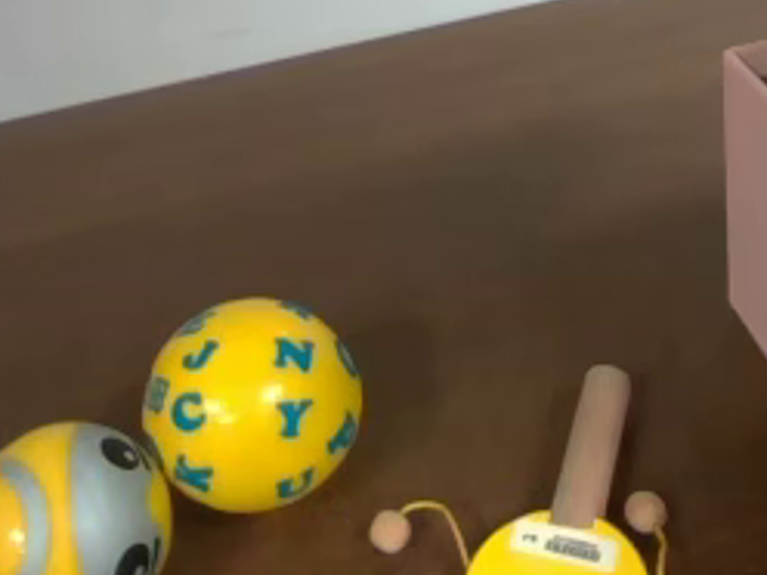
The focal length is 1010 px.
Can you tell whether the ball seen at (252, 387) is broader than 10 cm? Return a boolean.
False

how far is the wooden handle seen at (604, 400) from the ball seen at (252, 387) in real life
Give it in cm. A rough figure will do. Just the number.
11

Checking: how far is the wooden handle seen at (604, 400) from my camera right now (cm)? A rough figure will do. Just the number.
31

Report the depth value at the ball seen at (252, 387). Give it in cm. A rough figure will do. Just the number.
28

